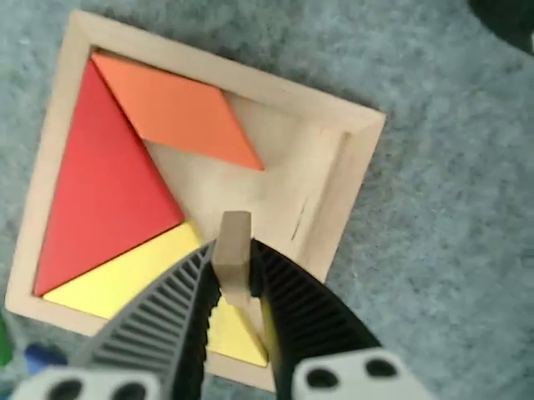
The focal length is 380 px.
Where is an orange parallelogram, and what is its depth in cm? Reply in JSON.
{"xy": [179, 112], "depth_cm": 13.9}
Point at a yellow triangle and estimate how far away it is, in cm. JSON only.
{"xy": [138, 279], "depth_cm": 15.1}
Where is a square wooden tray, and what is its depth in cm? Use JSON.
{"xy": [224, 74], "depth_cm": 13.6}
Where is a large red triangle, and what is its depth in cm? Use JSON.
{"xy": [96, 184], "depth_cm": 14.4}
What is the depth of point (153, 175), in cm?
14.3
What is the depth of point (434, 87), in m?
0.145
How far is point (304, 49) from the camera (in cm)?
14.3
